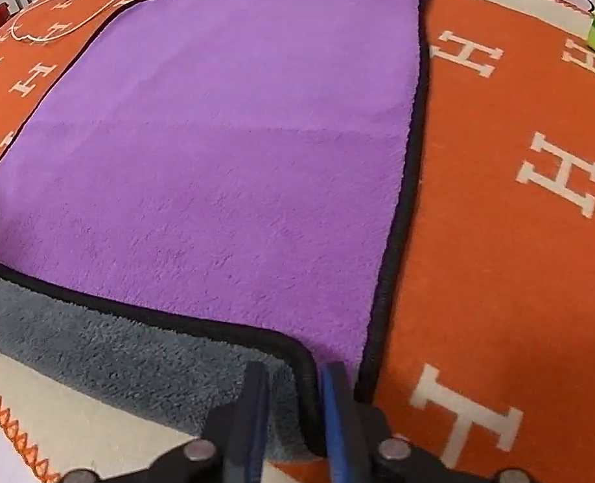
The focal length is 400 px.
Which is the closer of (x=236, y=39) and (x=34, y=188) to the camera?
(x=34, y=188)

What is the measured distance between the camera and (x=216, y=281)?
16.5cm

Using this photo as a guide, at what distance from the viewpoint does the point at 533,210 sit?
167 millimetres

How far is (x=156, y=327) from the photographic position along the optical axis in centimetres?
14.0

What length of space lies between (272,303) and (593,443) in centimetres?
14.8

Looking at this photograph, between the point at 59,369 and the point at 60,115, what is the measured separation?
199 millimetres

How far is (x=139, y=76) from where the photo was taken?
0.25m

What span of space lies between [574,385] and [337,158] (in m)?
0.15

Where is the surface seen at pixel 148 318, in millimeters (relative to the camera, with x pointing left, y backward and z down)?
(57, -143, 29)

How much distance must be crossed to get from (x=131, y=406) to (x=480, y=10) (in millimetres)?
362

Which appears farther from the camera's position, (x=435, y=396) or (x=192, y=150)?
(x=192, y=150)

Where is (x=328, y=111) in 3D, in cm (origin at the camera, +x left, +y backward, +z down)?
(-1.7, -20.6, -7.0)

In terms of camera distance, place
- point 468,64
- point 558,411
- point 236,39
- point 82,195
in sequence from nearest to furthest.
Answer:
point 558,411 < point 82,195 < point 468,64 < point 236,39

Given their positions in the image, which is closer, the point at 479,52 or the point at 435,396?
the point at 435,396

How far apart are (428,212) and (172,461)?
0.479ft

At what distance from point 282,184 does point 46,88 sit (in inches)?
10.56

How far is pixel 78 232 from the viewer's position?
0.19 metres

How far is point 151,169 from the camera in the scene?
20.3cm

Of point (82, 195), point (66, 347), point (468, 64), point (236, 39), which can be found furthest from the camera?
point (236, 39)

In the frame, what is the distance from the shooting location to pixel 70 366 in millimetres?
140

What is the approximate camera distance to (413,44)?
0.23 meters

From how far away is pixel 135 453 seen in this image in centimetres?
13.4

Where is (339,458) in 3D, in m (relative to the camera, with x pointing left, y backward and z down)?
(-0.010, -0.078, 0.048)
